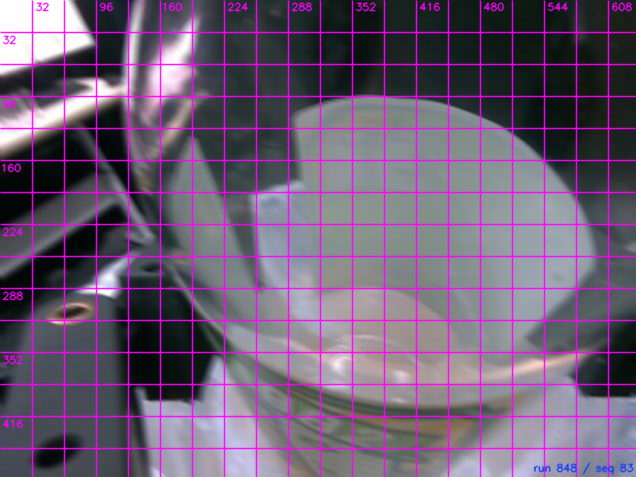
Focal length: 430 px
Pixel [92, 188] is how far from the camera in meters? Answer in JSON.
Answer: {"value_m": 1.84}
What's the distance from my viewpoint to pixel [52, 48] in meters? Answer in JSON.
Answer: {"value_m": 1.75}
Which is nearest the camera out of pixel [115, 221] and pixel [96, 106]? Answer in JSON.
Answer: {"value": "pixel [96, 106]"}
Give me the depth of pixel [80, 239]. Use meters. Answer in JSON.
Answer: {"value_m": 1.89}
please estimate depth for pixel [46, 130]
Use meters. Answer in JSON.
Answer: {"value_m": 1.32}
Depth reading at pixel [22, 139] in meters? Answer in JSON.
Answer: {"value_m": 1.28}
